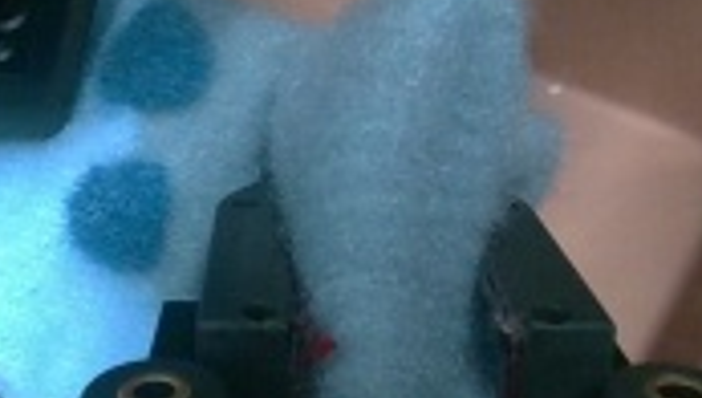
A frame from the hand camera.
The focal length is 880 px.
Behind the spot at column 144, row 322, at a greater camera distance, sits the spot at column 655, row 95, by 2.8 inches.
The distance between the lens and the spot at column 30, row 339 is 3.6 inches.
Going straight from the spot at column 30, row 339 to the spot at column 144, row 322 covers 0.5 inches.
Between the spot at column 10, row 176 and the spot at column 655, row 95, the distance is 4.6 inches.
The spot at column 62, row 6 sits 3.3 inches from the camera.
In camera coordinates, the spot at column 34, row 127 has a depth of 3.6 inches.
The spot at column 10, row 176 sits 3.7 inches from the camera.
